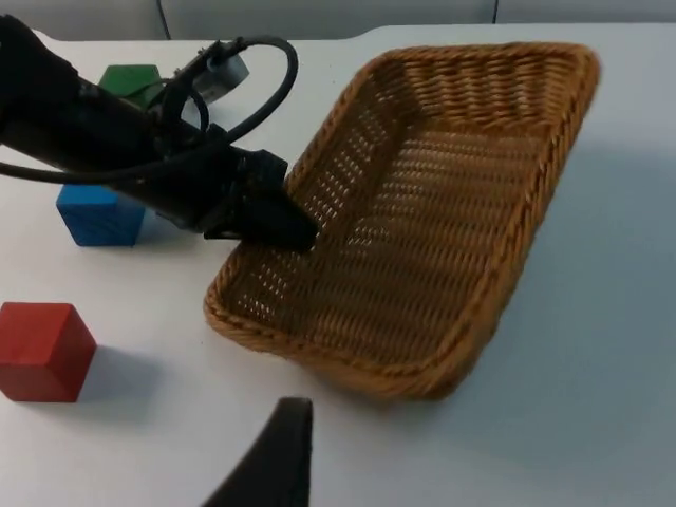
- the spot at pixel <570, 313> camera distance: 47 centimeters.
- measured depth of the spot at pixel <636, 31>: 71 centimeters.
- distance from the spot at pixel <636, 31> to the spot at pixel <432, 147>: 32 centimeters.
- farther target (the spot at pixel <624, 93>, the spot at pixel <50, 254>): The spot at pixel <624, 93>.
